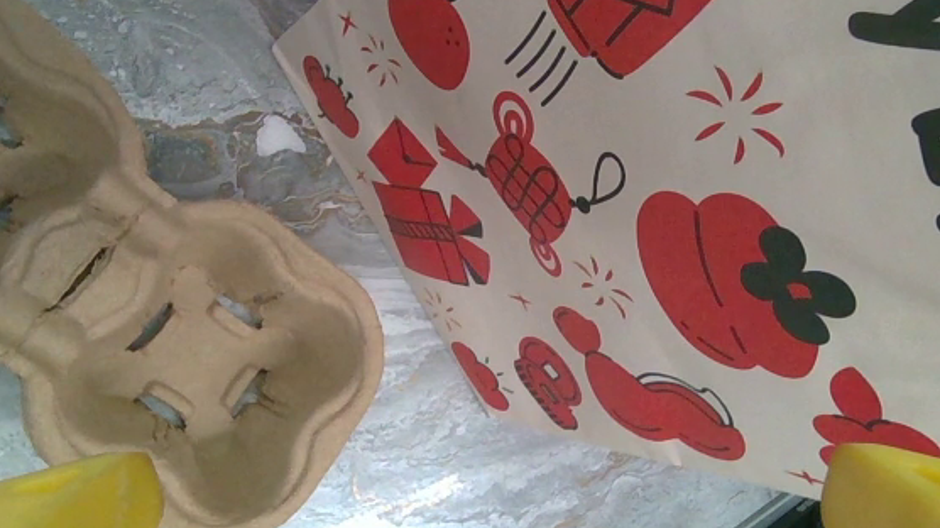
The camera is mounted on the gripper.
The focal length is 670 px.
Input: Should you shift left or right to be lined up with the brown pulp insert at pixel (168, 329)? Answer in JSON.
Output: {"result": "left"}
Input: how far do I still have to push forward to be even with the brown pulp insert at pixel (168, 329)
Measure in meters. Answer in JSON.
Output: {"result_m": 0.143}
